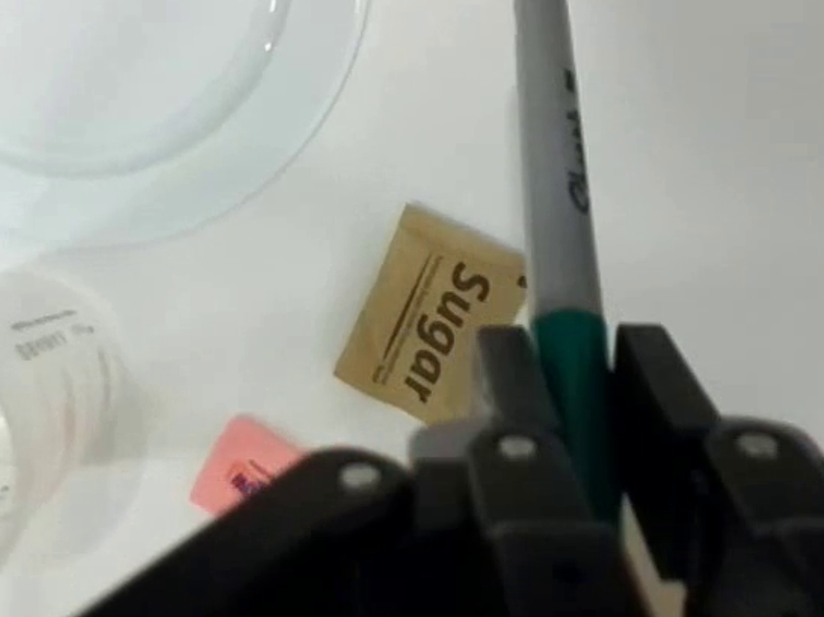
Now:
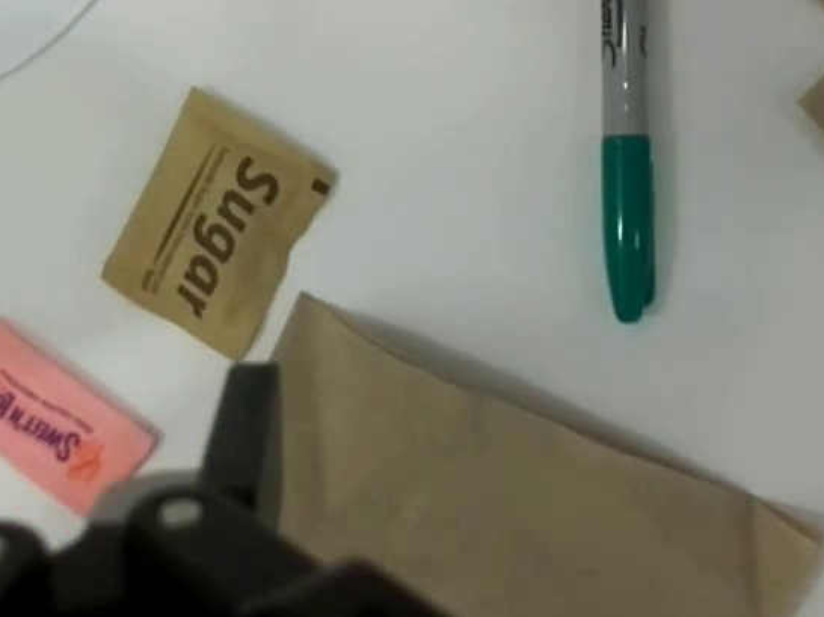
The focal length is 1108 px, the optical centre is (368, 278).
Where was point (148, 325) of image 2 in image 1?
[379, 412]
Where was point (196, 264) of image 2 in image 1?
[421, 358]
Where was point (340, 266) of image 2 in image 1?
hidden
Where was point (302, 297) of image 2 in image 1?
hidden
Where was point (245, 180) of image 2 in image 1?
[460, 282]
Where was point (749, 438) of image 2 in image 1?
out of view
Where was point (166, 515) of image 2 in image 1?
on the gripper
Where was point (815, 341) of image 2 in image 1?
out of view
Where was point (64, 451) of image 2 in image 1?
hidden
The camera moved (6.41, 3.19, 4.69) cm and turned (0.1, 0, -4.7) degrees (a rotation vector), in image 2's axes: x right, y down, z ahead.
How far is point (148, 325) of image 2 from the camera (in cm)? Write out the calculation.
Same point in image 1: (379, 412)
Lens distortion: small
Without the rotation = (379, 412) rotated by (-0.1, 0, 4.7) degrees = (368, 414)
Parallax in x = 368 − 148 = 220 px
Pixels from centre = 368 − 368 = 0 px
Depth = (focal length × move right − pixels from centre × move ahead) / parallax = (1108 × 6.41 − 0 × 4.69) / 220 = (7102.28 − 0) / 220 = 7102.28 / 220 = 32.3 cm
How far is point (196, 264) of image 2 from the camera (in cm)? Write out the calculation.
Same point in image 1: (421, 358)
Lens distortion: small
Without the rotation = (421, 358) rotated by (-0.1, 0, 4.7) degrees = (414, 364)
Parallax in x = 414 − 196 = 218 px
Pixels from centre = 414 − 368 = 46 px
Depth = (focal length × move right − pixels from centre × move ahead) / parallax = (1108 × 6.41 − 46 × 4.69) / 218 = (7102.28 − 215.74) / 218 = 6886.54 / 218 = 31.6 cm
